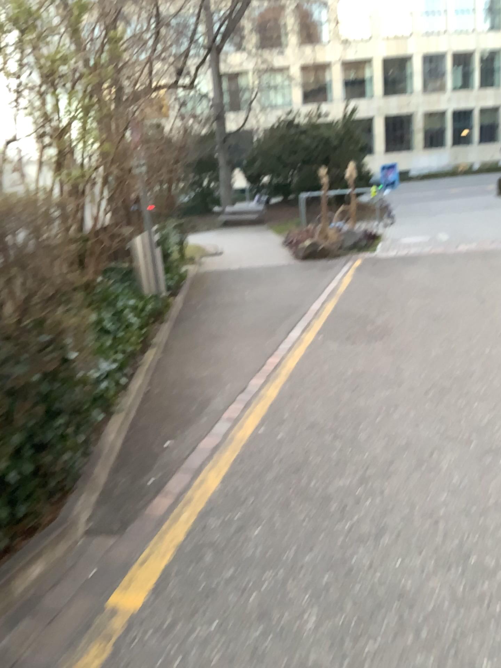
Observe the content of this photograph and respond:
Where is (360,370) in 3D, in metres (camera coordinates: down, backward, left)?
(0.35, -4.51, -0.89)

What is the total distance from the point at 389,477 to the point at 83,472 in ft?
5.19

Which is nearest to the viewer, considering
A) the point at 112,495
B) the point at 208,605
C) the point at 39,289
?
the point at 208,605

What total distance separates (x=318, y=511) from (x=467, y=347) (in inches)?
108

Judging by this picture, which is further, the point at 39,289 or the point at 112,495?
the point at 112,495

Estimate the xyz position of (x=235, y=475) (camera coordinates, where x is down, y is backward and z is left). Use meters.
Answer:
(0.80, -3.01, 0.08)

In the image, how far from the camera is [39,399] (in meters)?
2.48

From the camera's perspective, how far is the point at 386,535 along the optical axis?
2.36 metres

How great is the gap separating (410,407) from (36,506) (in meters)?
2.36

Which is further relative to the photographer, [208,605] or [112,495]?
[112,495]

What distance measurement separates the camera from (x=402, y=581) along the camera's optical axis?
2074 millimetres

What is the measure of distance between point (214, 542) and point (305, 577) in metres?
0.46

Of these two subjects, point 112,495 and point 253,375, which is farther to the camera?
point 253,375

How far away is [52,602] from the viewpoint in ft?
7.04

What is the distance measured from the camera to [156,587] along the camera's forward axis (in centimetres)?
219

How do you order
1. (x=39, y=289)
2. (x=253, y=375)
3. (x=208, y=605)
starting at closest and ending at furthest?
(x=208, y=605) < (x=39, y=289) < (x=253, y=375)

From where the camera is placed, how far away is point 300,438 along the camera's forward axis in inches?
133

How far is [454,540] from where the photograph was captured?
2283 mm

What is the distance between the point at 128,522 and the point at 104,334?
2414 mm

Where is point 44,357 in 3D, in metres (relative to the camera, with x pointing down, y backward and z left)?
(0.14, -2.53, 0.93)

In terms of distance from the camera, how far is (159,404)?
13.4 feet

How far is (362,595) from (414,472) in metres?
0.95

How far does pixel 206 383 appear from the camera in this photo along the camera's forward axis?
4453 mm
